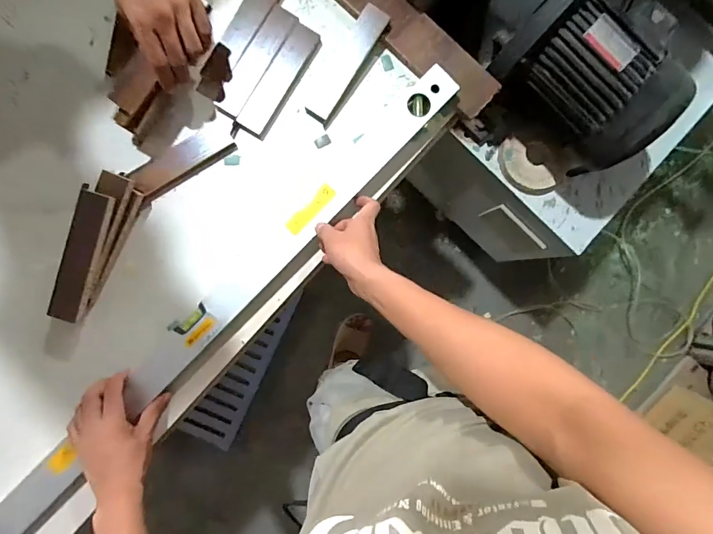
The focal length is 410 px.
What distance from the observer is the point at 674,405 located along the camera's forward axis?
4.380 feet

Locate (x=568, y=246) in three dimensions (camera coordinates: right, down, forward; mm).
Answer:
(470, -47, 905)

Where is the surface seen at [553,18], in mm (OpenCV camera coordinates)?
(299, -377, 618)

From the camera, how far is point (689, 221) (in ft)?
4.95

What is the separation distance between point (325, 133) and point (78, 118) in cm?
35.1

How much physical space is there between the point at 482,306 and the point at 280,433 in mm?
870

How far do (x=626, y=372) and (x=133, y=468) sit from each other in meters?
1.51

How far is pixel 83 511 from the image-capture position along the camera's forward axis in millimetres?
579

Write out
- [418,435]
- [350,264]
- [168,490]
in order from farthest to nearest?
[168,490], [350,264], [418,435]

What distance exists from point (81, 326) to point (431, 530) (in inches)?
21.47

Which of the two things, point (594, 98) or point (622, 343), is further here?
point (622, 343)

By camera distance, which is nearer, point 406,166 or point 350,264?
point 350,264

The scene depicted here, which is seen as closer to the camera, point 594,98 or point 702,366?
point 594,98

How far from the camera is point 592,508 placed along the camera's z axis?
0.794ft

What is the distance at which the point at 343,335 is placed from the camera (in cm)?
138.3

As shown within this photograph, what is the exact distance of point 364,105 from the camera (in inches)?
24.14

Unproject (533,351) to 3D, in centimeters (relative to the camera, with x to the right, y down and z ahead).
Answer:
(14.7, 7.0, 33.8)

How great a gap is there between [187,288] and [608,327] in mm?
1470

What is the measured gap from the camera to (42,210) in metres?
0.60

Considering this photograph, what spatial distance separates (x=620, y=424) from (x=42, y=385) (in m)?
0.70

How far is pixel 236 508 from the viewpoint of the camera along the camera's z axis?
1473mm

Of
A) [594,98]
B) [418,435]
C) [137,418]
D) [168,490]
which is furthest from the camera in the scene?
[168,490]

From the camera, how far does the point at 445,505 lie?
27.7 cm
